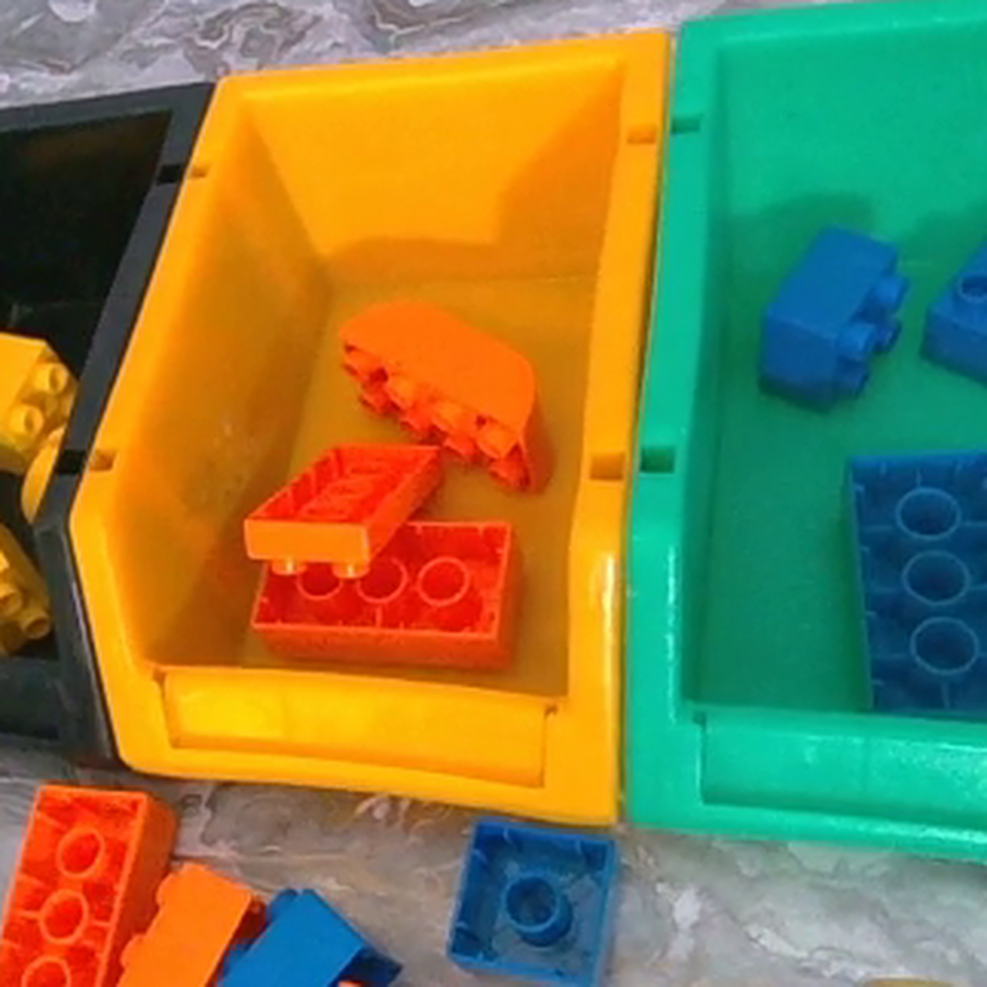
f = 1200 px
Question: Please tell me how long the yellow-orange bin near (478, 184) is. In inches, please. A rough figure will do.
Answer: 7 in

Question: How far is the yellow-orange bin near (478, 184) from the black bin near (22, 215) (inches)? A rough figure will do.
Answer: 6 in

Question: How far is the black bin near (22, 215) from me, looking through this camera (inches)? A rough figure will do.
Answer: 15 in

